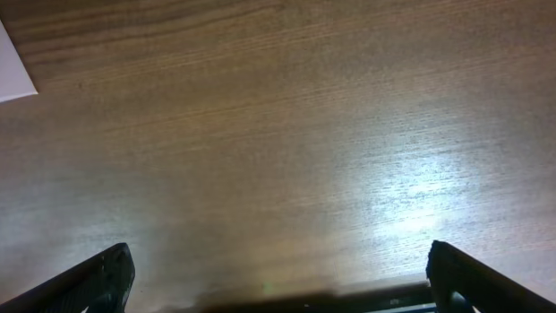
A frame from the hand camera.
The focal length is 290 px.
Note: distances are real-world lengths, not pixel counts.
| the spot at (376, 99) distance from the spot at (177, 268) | 28 centimetres |
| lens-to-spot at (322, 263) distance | 32 centimetres |
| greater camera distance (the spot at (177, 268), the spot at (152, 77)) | the spot at (177, 268) |
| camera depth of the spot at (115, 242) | 31 centimetres |
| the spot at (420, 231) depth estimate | 31 centimetres |
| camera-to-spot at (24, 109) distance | 26 centimetres |
